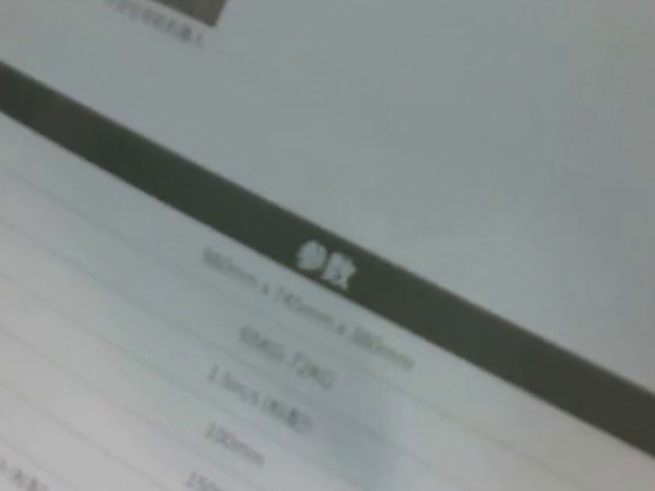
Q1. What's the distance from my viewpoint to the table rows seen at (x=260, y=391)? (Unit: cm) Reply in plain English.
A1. Its depth is about 15.7cm.

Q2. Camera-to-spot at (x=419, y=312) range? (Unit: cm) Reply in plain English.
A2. Looks like 14.9cm.

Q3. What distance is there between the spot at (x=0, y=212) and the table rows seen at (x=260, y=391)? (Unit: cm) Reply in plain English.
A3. Roughly 6.2cm in a straight line.

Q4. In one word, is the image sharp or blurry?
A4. Blurry

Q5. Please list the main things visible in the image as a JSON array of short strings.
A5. ["dark diagonal band", "white Chinese characters", "rows of grey text", "thin dividing lines", "partial dark picture at the top edge"]

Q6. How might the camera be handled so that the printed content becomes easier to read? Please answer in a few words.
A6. Hold it steady and refocus.

